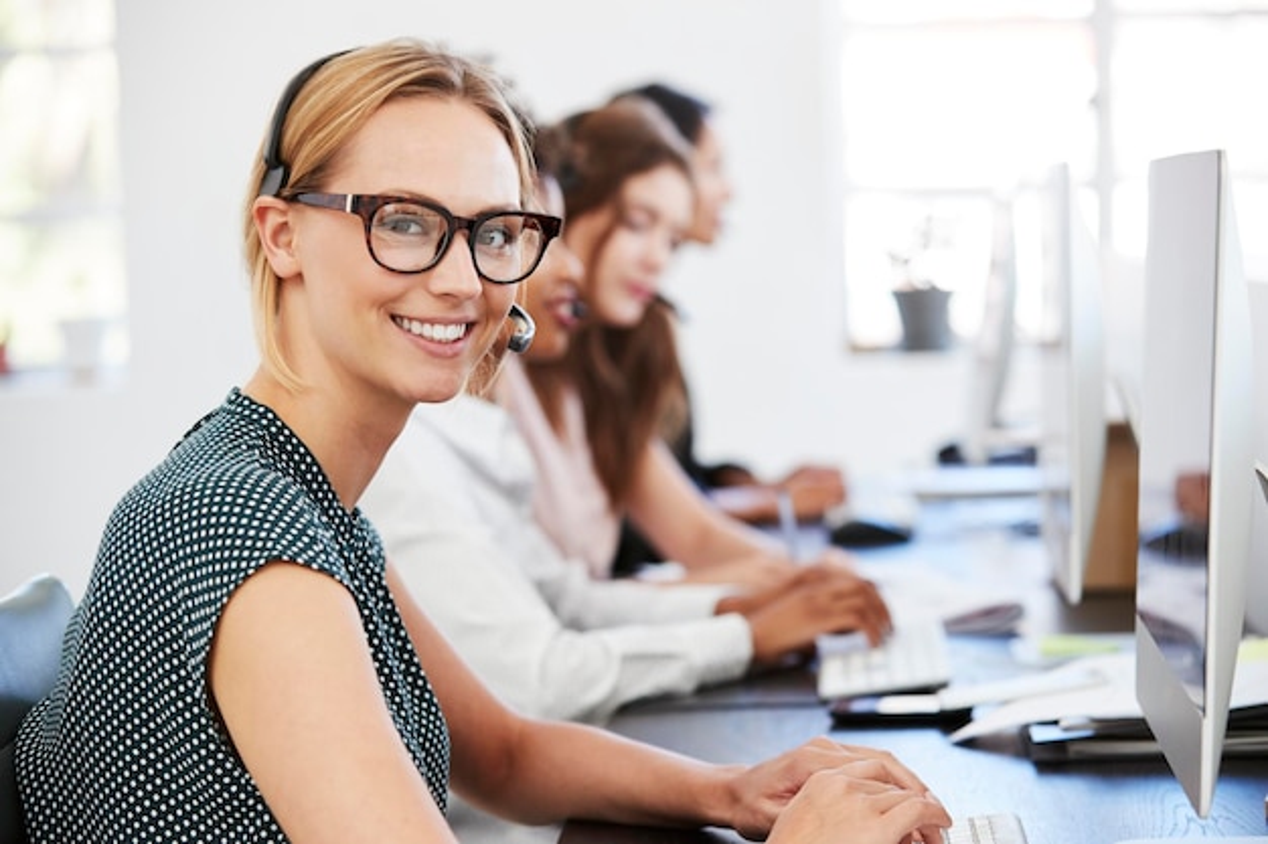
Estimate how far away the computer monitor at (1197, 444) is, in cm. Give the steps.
Endpoints: (1214, 148), (1197, 816)
Physical size ~ 38.3 cm
Apparent size = sqrt((1214 - 1197)**2 + (816 - 148)**2) = 668 px
Focal length ~ 2590 px
Depth = focal length * physical size / apparent size = 2590 * 38.3 / 668 = 148.5 cm
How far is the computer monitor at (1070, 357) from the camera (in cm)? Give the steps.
Endpoints: (1070, 174), (1067, 601)
Physical size ~ 36.2 cm
Apparent size = sqrt((1070 - 1067)**2 + (601 - 174)**2) = 427 px
Depth = focal length * physical size / apparent size = 2590 * 36.2 / 427 = 219.6 cm
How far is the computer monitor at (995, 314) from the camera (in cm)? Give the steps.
Endpoints: (1010, 203), (978, 463)
Physical size ~ 34.7 cm
Apparent size = sqrt((1010 - 978)**2 + (463 - 203)**2) = 262 px
Depth = focal length * physical size / apparent size = 2590 * 34.7 / 262 = 343.0 cm
